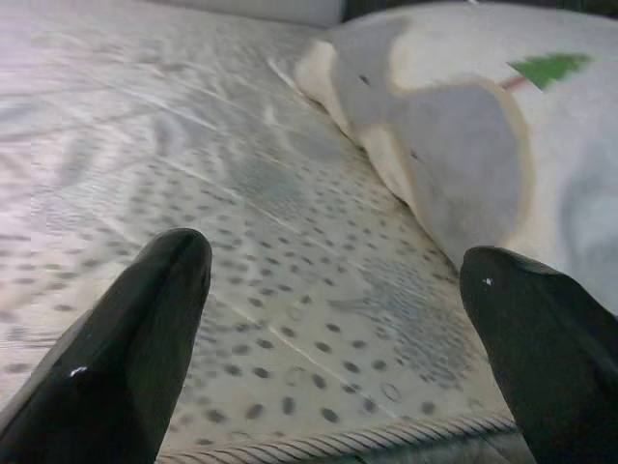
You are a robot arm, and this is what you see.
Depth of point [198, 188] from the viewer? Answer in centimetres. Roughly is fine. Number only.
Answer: 33
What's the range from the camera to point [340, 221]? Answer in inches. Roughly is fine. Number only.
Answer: 13
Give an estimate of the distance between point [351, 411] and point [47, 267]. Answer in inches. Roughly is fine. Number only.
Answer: 7
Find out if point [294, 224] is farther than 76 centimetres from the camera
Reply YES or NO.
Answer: NO
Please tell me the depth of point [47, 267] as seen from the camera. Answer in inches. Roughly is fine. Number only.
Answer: 9
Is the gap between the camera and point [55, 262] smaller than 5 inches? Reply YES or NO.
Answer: NO
